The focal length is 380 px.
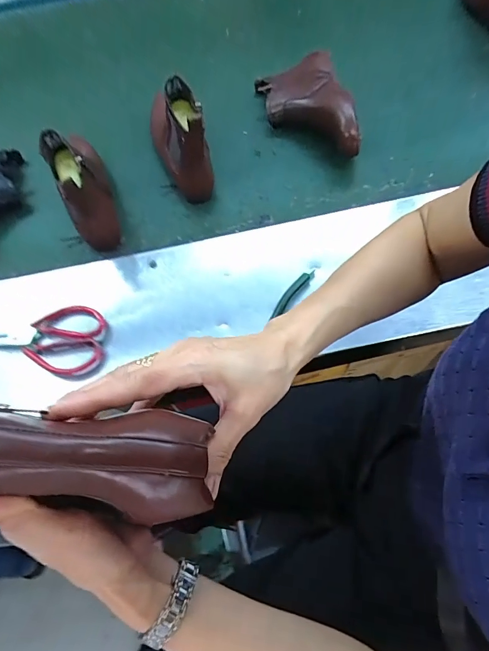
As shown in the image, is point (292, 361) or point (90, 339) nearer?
point (292, 361)

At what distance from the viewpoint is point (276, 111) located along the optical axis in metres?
0.75

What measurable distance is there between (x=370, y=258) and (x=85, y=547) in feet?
0.99

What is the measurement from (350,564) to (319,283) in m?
0.39

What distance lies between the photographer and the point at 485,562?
0.615 ft

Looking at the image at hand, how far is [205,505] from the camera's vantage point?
0.711 ft

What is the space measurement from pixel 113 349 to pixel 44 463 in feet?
1.31

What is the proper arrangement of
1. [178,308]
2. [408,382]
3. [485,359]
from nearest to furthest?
[485,359], [408,382], [178,308]

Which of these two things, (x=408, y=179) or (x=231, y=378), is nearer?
(x=231, y=378)

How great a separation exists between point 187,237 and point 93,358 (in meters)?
0.25

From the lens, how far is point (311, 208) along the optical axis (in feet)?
2.21

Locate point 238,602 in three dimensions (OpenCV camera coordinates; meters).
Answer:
(-0.004, 0.204, 0.251)

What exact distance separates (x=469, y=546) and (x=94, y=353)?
1.634ft

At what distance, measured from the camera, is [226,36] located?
980 mm

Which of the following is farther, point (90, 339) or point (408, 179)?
point (408, 179)

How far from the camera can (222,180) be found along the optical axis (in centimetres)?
72.0

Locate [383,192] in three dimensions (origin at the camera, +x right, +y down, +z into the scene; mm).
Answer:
(240, -222, 678)

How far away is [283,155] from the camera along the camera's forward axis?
29.18 inches

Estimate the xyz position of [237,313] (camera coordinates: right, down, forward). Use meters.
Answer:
(-0.009, -0.012, 0.560)

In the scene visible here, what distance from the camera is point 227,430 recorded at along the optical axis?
0.778ft

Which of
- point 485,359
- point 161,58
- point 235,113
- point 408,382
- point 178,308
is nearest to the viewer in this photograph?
point 485,359

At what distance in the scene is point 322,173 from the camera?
701mm

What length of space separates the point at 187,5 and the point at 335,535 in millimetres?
1154
